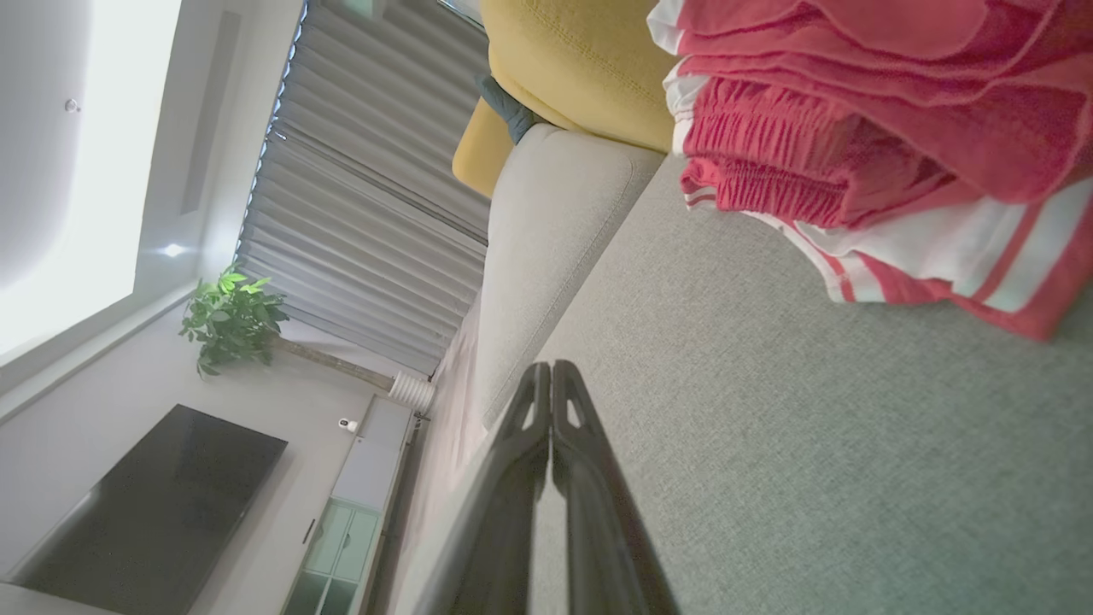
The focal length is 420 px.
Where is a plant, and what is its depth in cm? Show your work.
Position in the image: (230, 316)
Opposite edges: (215, 282), (254, 361)
Size in the image = √((254 - 215)² + (361 - 282)²) = 88 px
Real size ≈ 71.1 cm
Distance = focal length · real size / size in the image = 420 · 71.1 / 88 = 339.3 cm
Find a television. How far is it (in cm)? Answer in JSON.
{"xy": [144, 495], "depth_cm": 214.3}
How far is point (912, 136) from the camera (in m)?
0.106
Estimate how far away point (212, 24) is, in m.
2.597
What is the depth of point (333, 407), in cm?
333.8
